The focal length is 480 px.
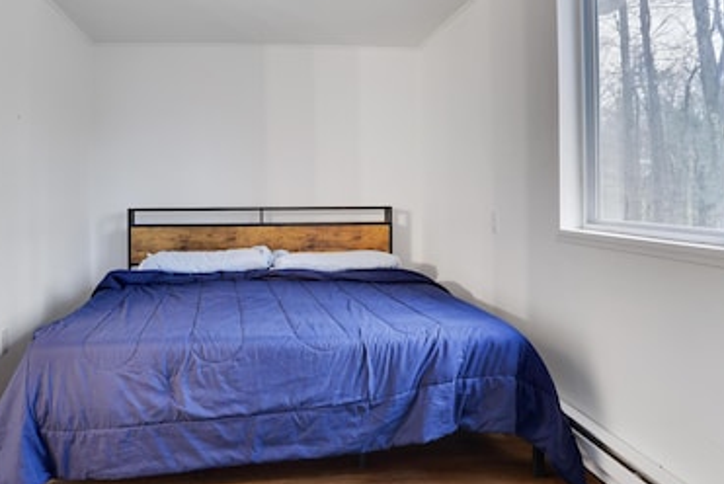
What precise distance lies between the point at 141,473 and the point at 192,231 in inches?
75.9

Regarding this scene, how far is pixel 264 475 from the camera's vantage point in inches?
78.2

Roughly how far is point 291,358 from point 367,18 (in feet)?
7.33

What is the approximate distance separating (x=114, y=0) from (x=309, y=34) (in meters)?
1.31

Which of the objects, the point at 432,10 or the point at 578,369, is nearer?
the point at 578,369

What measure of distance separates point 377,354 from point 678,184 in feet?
4.01

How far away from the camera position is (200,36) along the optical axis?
3.13 m

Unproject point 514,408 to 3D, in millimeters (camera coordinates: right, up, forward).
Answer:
(553, -628, 2045)

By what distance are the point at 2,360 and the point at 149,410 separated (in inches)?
41.9

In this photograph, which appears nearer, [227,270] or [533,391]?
[533,391]

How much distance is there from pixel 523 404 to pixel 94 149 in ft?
10.1

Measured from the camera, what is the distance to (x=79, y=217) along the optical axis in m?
3.01

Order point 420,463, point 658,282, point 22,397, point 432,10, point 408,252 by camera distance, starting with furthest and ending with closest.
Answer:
point 408,252 → point 432,10 → point 420,463 → point 658,282 → point 22,397

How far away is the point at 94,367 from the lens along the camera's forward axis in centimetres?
162

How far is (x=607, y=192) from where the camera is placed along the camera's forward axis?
86.8 inches

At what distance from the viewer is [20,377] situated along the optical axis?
1.56 m

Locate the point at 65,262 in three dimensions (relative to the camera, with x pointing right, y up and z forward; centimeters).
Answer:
(-191, -13, 281)

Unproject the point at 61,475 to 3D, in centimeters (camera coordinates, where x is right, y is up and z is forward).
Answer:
(-108, -82, 162)

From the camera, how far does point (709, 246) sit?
1.66 meters

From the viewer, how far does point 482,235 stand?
116 inches

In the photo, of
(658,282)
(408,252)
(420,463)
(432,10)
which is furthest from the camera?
(408,252)

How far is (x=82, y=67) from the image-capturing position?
2.94 metres

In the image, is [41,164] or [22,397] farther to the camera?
[41,164]
